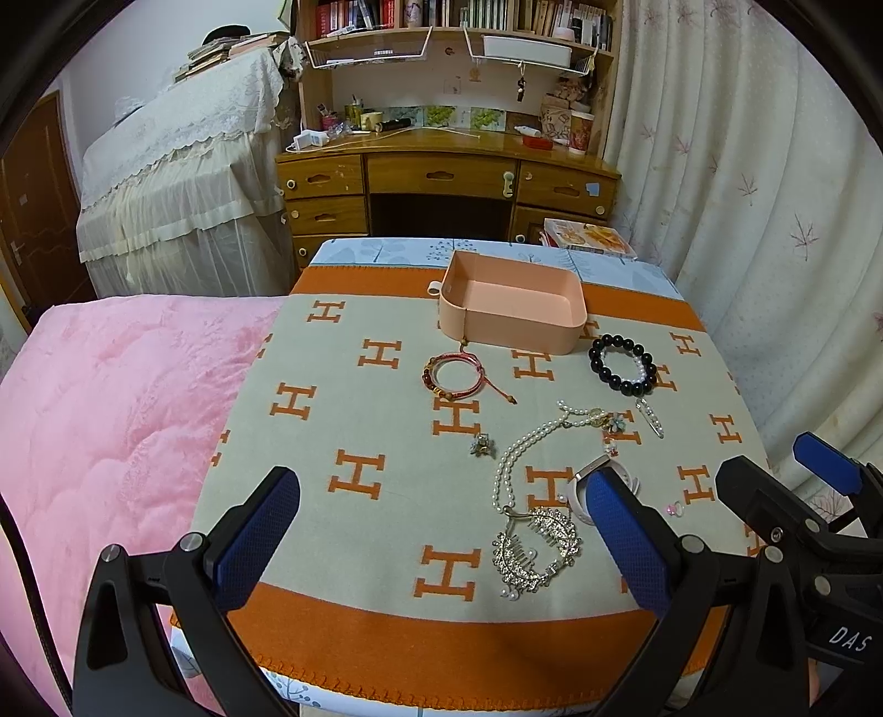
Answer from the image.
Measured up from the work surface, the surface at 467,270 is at 1.9 cm.
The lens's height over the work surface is 28.0 cm.
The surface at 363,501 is 0.0 cm above the work surface.
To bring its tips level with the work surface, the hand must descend 15.8 cm.
